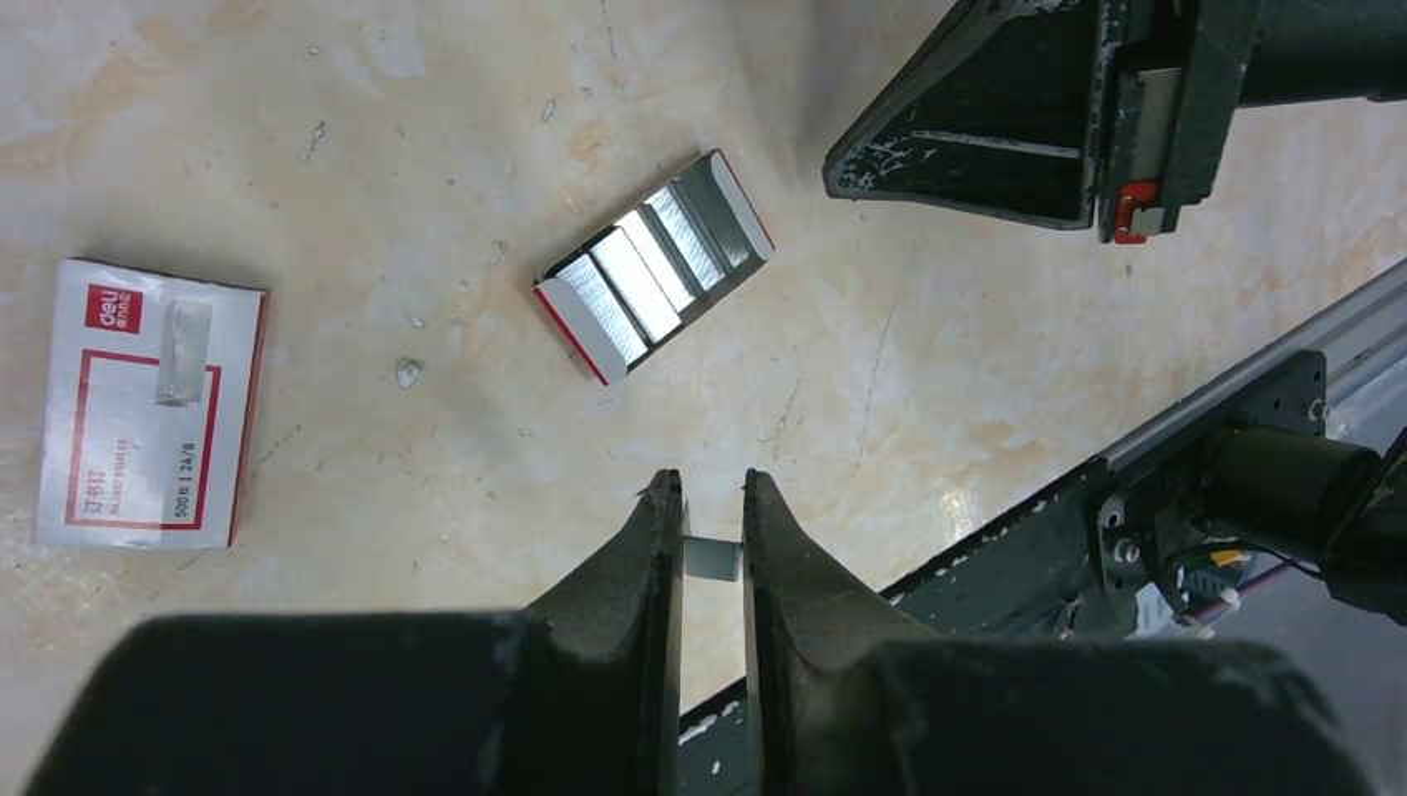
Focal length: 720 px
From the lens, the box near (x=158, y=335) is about 16.8 cm away.
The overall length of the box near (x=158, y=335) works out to 6.7 cm.
